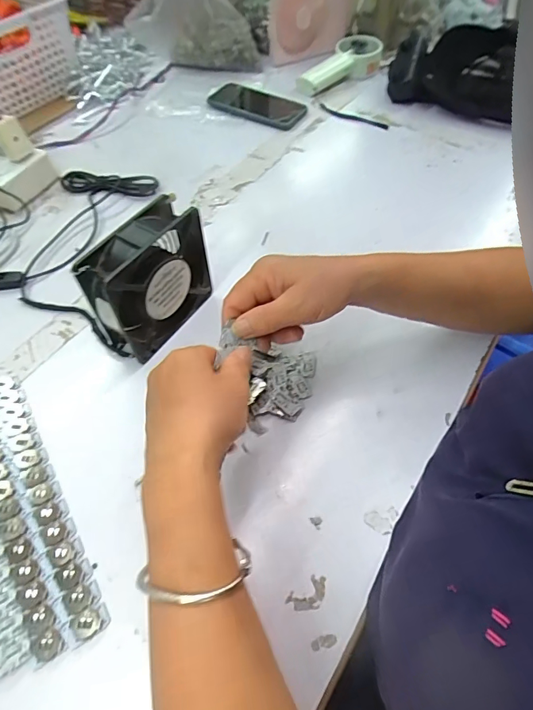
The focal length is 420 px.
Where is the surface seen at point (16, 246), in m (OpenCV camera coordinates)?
(-0.314, -0.137, 0.527)

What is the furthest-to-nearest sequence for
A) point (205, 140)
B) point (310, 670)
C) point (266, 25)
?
point (266, 25) > point (205, 140) > point (310, 670)

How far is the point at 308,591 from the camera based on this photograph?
311mm

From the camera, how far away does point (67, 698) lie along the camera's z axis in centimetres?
28.0

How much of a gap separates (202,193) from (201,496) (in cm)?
46.9

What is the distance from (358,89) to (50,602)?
901 mm

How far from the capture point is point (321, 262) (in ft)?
1.127

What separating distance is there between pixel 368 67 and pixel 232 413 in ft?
2.790

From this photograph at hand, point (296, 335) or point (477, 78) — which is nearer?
point (296, 335)

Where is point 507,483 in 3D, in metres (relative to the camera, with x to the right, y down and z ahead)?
(0.141, 0.075, 0.246)

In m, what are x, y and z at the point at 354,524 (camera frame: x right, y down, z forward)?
(0.070, 0.136, 0.337)

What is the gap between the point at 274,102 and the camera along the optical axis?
80.6 centimetres

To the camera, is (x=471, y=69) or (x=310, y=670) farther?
(x=471, y=69)

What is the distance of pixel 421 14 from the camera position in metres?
0.927

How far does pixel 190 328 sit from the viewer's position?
0.453 meters

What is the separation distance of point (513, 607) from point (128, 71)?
927 mm

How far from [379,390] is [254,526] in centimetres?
17.1

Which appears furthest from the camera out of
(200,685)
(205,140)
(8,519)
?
(205,140)

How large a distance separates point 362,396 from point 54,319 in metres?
0.338

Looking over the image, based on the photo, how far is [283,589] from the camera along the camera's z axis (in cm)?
31.2

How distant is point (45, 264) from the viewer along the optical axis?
500 mm

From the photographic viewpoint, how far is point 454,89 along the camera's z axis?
0.733 meters

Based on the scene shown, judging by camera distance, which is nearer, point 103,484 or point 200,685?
point 200,685
